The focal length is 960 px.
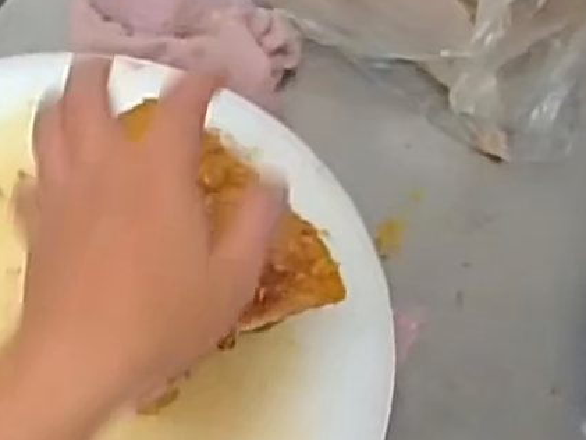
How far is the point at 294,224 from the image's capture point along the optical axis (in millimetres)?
488

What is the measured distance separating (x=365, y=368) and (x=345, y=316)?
0.029 m

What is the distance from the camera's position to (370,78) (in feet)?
2.309

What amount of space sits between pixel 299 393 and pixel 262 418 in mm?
23

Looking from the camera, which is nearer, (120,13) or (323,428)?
(323,428)

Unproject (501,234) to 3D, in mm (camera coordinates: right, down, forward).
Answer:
(133, 10, 651)

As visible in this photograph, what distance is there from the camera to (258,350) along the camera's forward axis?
0.503 meters

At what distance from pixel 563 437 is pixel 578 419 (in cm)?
1.8

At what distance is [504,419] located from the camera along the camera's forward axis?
0.592m

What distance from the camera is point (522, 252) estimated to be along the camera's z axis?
0.646 meters

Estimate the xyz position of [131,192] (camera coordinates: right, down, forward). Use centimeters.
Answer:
(-6.0, -1.0, 35.1)

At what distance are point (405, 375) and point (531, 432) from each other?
7.8 cm

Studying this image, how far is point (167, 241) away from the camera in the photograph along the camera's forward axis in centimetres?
34.6

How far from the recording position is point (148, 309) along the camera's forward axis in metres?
0.332

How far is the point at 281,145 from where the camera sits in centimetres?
57.2

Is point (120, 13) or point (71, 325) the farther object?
point (120, 13)

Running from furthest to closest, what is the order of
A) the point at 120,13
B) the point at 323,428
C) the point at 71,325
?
the point at 120,13, the point at 323,428, the point at 71,325

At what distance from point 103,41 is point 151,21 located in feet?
0.136

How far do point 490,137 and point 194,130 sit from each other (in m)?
0.347

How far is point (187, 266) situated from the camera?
34.4 cm

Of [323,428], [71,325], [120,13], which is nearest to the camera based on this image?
[71,325]

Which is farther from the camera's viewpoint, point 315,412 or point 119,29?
point 119,29

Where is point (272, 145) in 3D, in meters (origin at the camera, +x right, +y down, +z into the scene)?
(-0.013, -0.043, 0.569)
